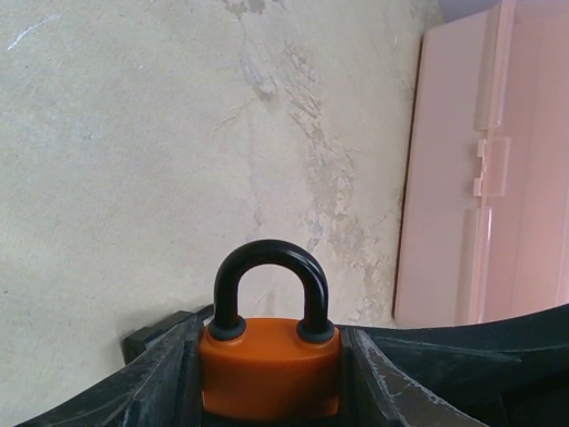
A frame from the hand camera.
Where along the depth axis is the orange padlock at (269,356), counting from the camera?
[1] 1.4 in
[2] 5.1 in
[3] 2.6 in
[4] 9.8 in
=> 2
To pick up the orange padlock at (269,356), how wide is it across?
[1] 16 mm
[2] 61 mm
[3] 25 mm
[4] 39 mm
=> 4
